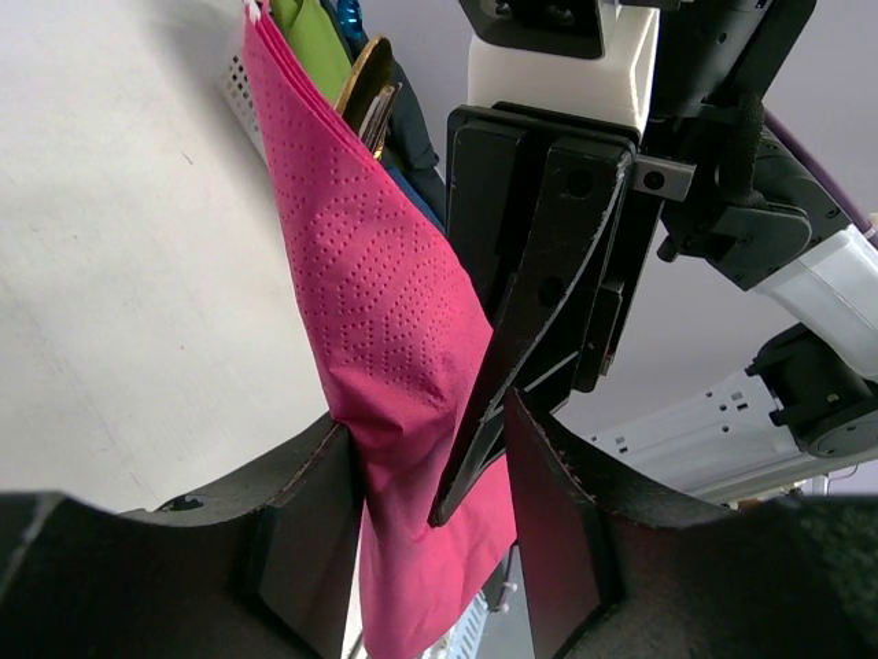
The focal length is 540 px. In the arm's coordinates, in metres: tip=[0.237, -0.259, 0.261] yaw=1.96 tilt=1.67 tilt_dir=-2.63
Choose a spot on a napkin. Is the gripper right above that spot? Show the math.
Napkin: pixel (398, 328)
Going straight down, the gripper lands at: (19, 616)
Error right in the picture: about -0.031 m, ignoring height (the point only appears right of the landing spot because of the viewpoint)
Error up in the picture: about -0.007 m, ignoring height (the point only appears above the landing spot because of the viewpoint)
Picture right, in the arm's axes = (cos(yaw), sin(yaw)) = (cos(1.96), sin(1.96)) = (-0.379, 0.925)
Picture up, in the arm's axes = (-sin(yaw), cos(yaw)) = (-0.925, -0.379)
Move = error right * picture right + error up * picture up = -0.031 * (-0.379, 0.925) + (-0.007) * (-0.925, -0.379) = (0.018, -0.026) m
Goal = tip + move = (0.237, -0.259) + (0.018, -0.026) = (0.255, -0.285) m
Distance to move = sqrt(0.018^2 + (-0.026)^2) = 0.032 m
Lined up (within 0.02 m)? 0.032 >= 0.02, so no
